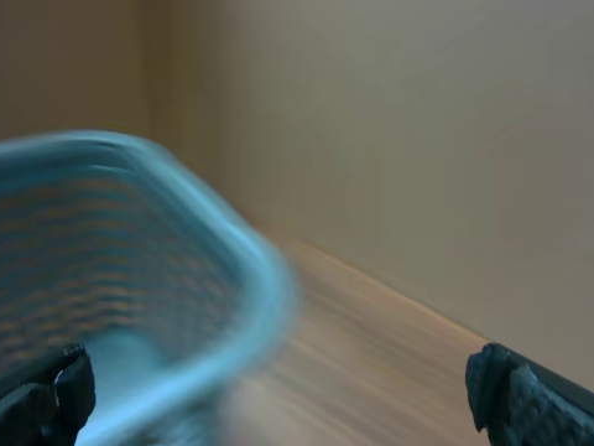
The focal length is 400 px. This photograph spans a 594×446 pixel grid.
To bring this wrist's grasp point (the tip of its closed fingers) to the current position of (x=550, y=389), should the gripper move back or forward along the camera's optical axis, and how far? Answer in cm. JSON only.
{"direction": "back", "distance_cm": 2.2}

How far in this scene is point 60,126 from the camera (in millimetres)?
520

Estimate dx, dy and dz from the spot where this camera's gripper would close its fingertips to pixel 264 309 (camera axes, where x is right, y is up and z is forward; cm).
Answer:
(-1.5, -1.4, 12.7)

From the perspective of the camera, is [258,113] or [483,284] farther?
[258,113]

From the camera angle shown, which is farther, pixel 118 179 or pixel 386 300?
pixel 386 300

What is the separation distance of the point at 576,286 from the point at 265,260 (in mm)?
438

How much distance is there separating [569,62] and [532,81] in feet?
0.114

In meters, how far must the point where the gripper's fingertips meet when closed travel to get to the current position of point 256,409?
0.417

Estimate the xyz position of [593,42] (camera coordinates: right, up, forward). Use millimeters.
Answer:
(282, 171, 385)

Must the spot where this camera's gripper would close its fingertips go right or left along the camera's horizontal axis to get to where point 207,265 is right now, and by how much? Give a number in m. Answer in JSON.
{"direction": "left", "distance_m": 0.067}

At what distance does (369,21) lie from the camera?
48.8cm

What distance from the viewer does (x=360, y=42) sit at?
50.8 cm

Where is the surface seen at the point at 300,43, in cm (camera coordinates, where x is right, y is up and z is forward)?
(0.4, 24.8, 55.6)

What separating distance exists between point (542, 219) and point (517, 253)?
2.21 inches

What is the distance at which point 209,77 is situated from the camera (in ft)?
2.230

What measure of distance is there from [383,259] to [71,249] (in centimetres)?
44.1

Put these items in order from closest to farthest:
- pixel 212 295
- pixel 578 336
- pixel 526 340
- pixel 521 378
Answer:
pixel 521 378
pixel 212 295
pixel 578 336
pixel 526 340

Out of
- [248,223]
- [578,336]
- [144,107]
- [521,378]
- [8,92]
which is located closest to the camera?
[521,378]

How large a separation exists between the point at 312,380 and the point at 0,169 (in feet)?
1.348

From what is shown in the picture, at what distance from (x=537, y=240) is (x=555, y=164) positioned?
0.330 ft

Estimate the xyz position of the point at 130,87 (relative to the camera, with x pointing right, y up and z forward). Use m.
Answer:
(-0.247, 0.201, 0.586)

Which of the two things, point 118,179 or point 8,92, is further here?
point 8,92

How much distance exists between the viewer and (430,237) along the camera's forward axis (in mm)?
579

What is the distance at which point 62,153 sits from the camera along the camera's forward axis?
370mm

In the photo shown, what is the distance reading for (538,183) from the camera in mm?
470

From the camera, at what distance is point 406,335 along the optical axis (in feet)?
1.912

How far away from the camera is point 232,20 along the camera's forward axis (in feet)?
1.981
